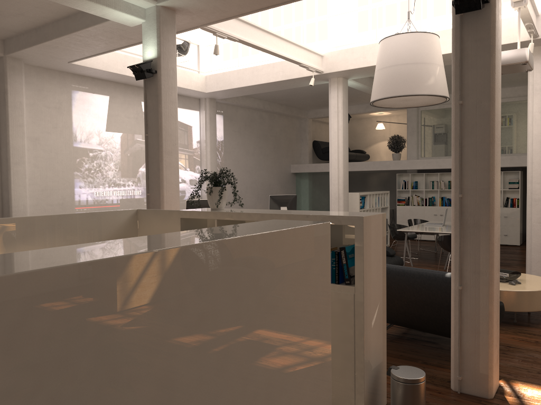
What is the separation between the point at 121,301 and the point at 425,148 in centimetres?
1714

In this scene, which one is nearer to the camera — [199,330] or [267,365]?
[199,330]

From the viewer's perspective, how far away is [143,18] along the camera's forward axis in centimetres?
737

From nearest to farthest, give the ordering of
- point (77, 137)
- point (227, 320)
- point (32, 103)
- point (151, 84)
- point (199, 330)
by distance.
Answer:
point (199, 330) → point (227, 320) → point (151, 84) → point (32, 103) → point (77, 137)

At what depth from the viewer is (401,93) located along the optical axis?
786 centimetres

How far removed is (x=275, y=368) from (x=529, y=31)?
855 centimetres

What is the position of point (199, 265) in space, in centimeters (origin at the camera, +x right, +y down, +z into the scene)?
(-37, 33, 244)

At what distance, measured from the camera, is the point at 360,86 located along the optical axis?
1363 cm

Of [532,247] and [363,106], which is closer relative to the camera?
[532,247]

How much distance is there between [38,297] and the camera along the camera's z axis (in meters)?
1.74

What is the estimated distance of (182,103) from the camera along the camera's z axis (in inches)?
578

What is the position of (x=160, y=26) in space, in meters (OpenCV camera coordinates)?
(-1.71, -2.75, 7.28)

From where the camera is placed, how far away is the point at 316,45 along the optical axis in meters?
13.2

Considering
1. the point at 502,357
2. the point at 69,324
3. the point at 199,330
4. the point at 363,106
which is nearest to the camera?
the point at 69,324

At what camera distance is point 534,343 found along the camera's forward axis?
20.8ft

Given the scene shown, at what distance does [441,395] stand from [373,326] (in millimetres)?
1246

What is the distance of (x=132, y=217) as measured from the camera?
5.83 metres

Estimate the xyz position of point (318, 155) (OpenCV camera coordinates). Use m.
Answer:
(2.13, -2.08, 20.84)

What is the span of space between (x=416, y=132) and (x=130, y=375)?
17127mm

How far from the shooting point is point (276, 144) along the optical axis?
19010mm

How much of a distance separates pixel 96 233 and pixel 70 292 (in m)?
3.78

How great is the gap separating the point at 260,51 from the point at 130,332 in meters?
13.4

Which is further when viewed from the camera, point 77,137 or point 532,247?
point 77,137
